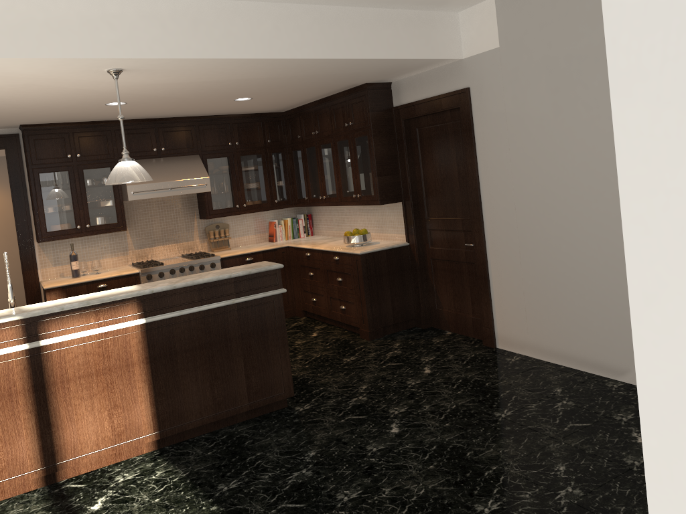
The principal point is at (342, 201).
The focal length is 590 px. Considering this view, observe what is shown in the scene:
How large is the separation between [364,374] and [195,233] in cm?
333

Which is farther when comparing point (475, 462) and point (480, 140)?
point (480, 140)

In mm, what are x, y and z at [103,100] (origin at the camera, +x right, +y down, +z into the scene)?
(-2121, -896, 5239)

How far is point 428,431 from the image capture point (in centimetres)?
379

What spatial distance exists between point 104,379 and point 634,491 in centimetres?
308

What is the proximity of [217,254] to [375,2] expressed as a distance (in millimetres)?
3754

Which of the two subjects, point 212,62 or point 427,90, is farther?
point 427,90

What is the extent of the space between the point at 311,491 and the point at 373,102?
3867 millimetres

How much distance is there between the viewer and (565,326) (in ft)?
15.1

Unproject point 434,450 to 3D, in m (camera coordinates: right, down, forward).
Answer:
(0.55, 1.49, 3.54)

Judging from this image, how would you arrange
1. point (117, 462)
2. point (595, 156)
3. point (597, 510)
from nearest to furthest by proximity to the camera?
point (597, 510) → point (117, 462) → point (595, 156)

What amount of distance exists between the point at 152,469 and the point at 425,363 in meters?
2.37

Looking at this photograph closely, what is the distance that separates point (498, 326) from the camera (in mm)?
5243

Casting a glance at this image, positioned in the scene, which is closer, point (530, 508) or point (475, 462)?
point (530, 508)

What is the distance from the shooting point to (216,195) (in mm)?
7250

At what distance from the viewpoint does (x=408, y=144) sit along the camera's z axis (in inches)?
240

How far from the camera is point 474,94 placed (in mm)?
5151

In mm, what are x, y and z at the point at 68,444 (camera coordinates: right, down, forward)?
(-1691, 1499, 3646)

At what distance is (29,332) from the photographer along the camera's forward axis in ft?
11.6

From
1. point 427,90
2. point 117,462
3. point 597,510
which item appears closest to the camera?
point 597,510

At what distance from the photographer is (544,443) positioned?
11.4 feet

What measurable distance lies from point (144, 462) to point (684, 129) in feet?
13.4

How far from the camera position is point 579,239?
4400 mm
